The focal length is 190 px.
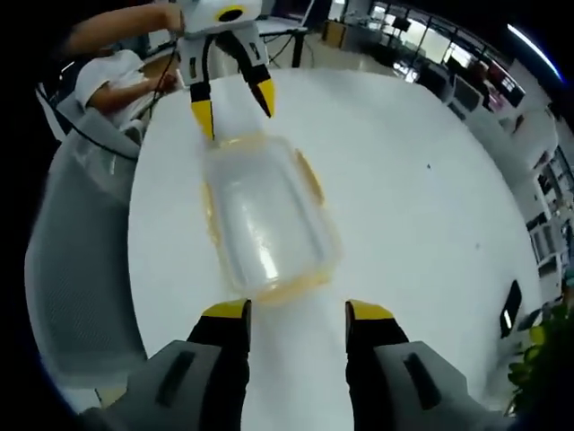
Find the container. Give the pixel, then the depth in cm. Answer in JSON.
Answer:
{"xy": [265, 215], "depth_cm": 24.6}

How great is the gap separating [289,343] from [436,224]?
0.298 meters

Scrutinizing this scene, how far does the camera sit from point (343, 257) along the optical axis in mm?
231

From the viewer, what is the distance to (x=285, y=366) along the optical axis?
167 millimetres

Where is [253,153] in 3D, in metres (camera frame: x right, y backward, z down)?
(-0.068, -0.292, -0.107)

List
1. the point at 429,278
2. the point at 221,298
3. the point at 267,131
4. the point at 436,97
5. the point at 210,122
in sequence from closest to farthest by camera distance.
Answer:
the point at 210,122
the point at 221,298
the point at 429,278
the point at 267,131
the point at 436,97

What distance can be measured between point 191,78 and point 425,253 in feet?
1.264

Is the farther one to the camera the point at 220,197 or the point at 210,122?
the point at 220,197

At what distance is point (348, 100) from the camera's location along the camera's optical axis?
40.5cm

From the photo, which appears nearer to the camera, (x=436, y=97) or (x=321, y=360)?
(x=321, y=360)

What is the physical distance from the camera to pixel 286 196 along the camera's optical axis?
26.2 cm

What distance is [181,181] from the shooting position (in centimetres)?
26.0

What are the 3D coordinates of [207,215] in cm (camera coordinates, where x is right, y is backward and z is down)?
(-11.9, -24.0, -0.5)

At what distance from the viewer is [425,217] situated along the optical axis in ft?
0.882

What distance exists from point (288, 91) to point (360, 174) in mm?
296

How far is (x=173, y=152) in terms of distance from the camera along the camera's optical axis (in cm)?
28.8

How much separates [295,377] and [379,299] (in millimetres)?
142

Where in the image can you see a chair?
[81,241]

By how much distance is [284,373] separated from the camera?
163 millimetres
